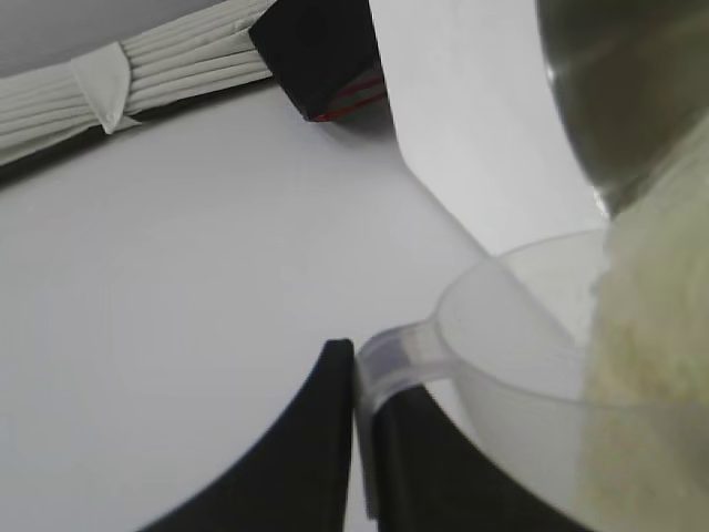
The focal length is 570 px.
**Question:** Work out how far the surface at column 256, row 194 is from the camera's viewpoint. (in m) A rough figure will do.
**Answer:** 0.68

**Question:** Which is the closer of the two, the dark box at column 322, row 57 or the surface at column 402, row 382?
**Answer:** surface at column 402, row 382

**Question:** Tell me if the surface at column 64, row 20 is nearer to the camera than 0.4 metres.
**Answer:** no

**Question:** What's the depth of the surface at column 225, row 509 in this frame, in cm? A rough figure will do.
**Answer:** 6

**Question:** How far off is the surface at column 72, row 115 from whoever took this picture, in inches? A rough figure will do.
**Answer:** 30

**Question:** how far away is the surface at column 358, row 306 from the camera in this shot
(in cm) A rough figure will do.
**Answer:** 56

